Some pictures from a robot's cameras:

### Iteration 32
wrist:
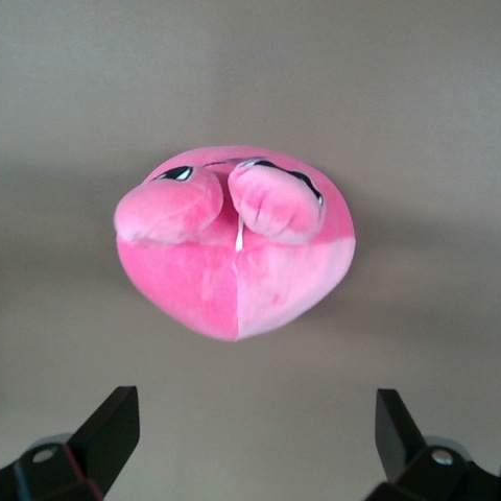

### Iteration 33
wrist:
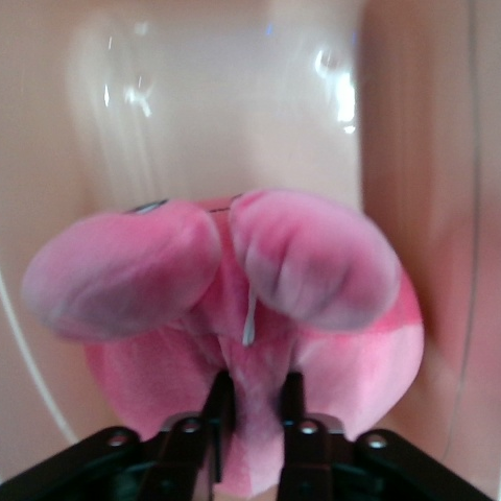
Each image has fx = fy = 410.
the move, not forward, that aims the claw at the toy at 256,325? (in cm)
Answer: left by 0.2 / up by 3.2
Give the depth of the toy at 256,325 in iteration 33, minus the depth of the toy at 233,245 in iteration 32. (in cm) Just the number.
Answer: -8.7
